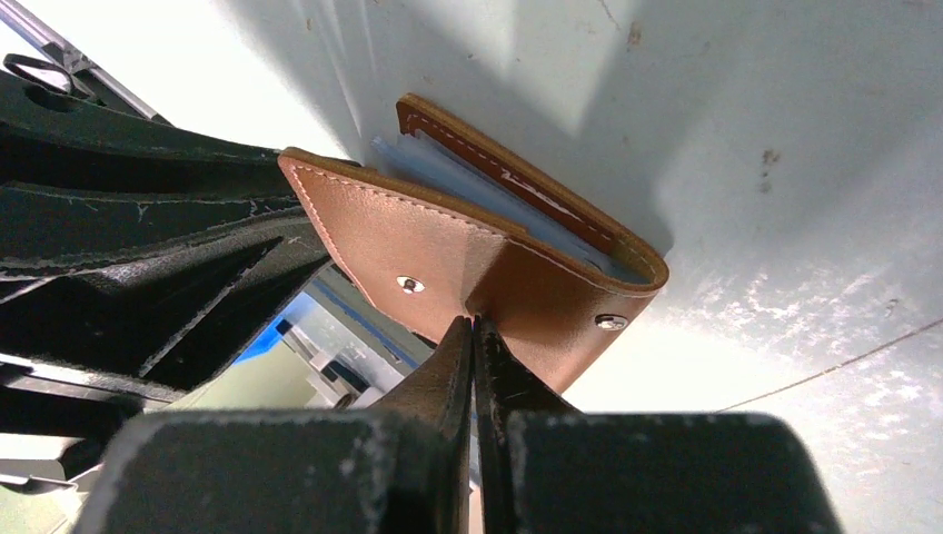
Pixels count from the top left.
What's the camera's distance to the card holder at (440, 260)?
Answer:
0.118 m or so.
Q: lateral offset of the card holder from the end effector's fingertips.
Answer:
About 0.008 m left.
